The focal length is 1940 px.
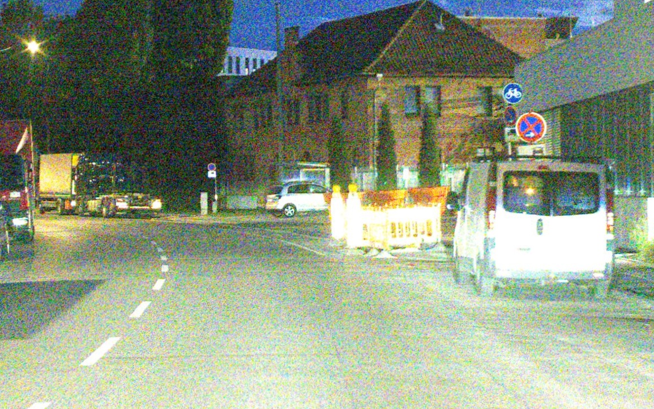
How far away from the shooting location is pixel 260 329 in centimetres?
2143

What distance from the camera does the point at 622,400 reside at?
14550 mm

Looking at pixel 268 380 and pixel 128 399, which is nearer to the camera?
pixel 128 399

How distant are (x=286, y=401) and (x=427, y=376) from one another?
2.25 metres

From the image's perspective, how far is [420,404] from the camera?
14.1m

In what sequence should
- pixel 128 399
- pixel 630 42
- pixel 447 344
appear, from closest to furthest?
pixel 128 399, pixel 447 344, pixel 630 42

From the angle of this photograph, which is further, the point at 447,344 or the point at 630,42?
the point at 630,42

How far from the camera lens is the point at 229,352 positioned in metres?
18.5

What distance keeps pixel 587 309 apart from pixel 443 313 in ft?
7.81

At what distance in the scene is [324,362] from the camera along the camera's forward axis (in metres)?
17.6

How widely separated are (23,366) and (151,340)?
2.70m

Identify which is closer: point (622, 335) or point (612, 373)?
point (612, 373)

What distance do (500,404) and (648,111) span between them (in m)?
29.0

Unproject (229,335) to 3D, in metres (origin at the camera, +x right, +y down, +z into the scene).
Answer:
(-1.03, 1.38, 20.56)

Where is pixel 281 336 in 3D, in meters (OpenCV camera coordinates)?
(-0.49, 1.39, 20.68)

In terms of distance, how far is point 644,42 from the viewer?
4154cm

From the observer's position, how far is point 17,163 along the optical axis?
55736mm

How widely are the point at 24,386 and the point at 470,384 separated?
3.55 meters

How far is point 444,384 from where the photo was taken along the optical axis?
1560 cm

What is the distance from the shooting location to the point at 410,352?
61.4ft

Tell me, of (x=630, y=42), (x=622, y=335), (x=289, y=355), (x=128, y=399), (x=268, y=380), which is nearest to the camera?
(x=128, y=399)

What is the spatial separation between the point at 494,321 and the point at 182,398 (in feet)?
31.0

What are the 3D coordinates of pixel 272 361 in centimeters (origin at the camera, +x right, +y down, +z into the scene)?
(-49, 140, 1748)
